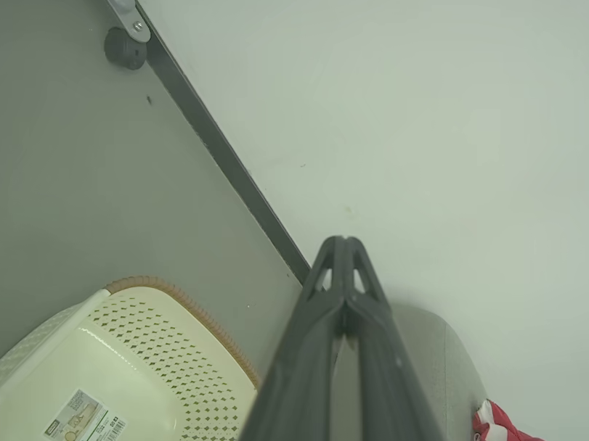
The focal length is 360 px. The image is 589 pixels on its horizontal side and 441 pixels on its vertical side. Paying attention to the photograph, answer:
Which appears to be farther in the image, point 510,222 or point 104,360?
point 510,222

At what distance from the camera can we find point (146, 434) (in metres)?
0.49

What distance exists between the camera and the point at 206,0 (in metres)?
0.58

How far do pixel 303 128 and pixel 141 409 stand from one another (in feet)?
1.67

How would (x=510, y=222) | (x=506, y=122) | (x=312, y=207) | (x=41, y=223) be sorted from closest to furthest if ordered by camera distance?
(x=41, y=223) → (x=506, y=122) → (x=510, y=222) → (x=312, y=207)

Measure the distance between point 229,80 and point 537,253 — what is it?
659 mm

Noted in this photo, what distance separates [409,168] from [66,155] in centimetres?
52.3

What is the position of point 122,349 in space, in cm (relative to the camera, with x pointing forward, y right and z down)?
(48.8, -22.8, 17.4)

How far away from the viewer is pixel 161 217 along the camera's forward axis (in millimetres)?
605

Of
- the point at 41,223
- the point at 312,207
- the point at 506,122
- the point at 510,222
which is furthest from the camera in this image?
the point at 312,207

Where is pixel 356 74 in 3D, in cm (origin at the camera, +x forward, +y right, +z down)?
(56.6, 10.1, -23.4)

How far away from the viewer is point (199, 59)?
64.0 centimetres

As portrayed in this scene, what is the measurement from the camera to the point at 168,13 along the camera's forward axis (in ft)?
2.00

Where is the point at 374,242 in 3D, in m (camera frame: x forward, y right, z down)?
(0.737, 0.171, 0.048)

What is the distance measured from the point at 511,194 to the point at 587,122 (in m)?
0.16

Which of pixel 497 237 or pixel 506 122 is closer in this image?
pixel 506 122

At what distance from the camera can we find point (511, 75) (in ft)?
1.61

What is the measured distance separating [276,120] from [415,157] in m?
0.26

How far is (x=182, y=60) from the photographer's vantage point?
0.65 m

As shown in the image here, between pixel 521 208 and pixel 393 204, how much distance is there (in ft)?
0.76

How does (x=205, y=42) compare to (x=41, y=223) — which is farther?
(x=205, y=42)

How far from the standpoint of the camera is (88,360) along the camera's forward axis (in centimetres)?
46.8

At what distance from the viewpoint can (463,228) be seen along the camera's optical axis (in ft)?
2.13
